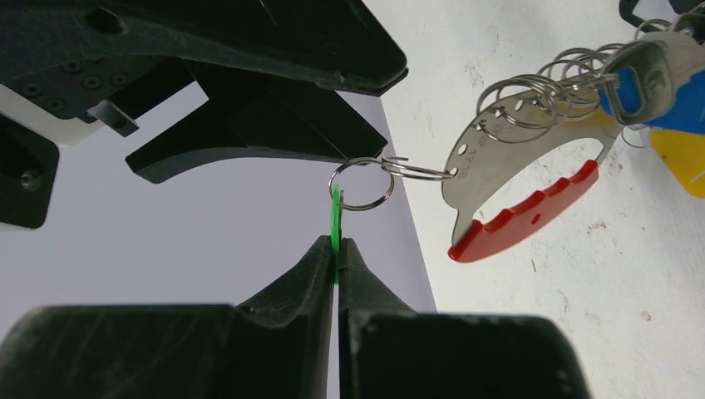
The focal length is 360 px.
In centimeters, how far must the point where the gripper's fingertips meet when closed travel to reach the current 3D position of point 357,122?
6.0

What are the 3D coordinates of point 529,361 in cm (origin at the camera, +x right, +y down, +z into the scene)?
(1.5, 1.3, 3.0)

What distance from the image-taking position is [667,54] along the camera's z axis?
132 mm

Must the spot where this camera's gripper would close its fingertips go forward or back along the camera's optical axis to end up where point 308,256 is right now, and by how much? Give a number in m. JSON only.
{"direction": "back", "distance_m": 0.030}

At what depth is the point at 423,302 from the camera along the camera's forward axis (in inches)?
28.34

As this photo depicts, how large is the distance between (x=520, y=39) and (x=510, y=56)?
1.7cm

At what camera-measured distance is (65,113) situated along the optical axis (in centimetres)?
13.5

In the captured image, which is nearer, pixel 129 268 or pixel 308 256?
pixel 308 256

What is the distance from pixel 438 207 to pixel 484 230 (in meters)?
0.38

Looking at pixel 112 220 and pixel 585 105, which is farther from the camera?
pixel 112 220

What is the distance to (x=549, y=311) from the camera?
1.067 feet

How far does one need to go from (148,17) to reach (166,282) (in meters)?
0.65

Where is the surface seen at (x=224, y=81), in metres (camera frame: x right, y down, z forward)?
(-0.062, -0.059, 0.175)

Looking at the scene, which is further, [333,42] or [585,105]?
[585,105]

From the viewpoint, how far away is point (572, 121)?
5.92 inches

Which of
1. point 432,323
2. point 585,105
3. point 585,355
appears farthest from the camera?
point 585,355

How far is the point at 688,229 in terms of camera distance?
18.6 cm

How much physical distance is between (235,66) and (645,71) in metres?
0.15

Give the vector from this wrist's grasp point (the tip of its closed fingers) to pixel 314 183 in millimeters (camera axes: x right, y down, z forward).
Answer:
(-66, -58, 564)

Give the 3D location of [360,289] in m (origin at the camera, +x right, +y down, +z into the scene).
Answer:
(0.002, 0.021, 0.089)

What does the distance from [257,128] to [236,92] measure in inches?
0.90

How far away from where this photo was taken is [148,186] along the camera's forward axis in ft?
2.15

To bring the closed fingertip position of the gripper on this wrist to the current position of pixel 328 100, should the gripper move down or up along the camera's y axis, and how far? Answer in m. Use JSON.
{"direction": "up", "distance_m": 0.067}

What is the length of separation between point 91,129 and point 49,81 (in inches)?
1.65

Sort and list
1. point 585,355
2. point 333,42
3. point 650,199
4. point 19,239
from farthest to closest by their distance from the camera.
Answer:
point 19,239 > point 585,355 > point 650,199 > point 333,42

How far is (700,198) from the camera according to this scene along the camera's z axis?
0.18 metres

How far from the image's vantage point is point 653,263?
21.0 centimetres
